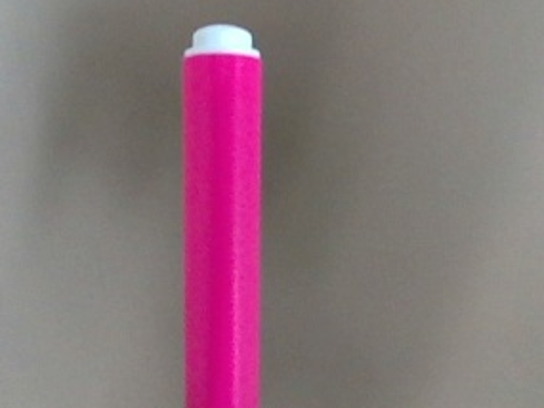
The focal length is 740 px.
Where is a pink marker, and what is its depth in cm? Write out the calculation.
Location: (224, 71)
Edge pixels: (186, 271), (258, 271)
Size in pixels = 258 - 186 = 72 px
Actual size: about 1.5 cm
Distance from the camera = focal length * actual size / size in pixels = 740 * 1.5 / 72 = 15.4 cm
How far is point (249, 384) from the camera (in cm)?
15.2
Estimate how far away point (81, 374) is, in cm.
30.4
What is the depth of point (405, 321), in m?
0.333
